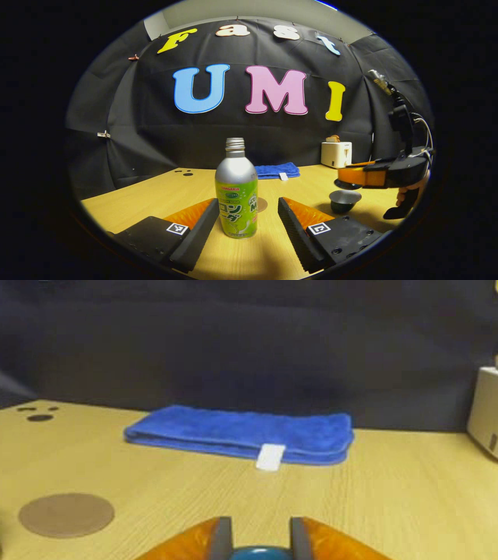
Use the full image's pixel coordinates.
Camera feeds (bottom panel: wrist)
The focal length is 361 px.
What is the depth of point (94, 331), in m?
0.646
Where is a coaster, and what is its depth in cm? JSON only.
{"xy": [66, 514], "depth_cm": 30.6}
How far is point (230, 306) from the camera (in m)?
0.602
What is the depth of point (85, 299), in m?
0.620
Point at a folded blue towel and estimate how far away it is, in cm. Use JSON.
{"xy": [243, 434], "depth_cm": 57.8}
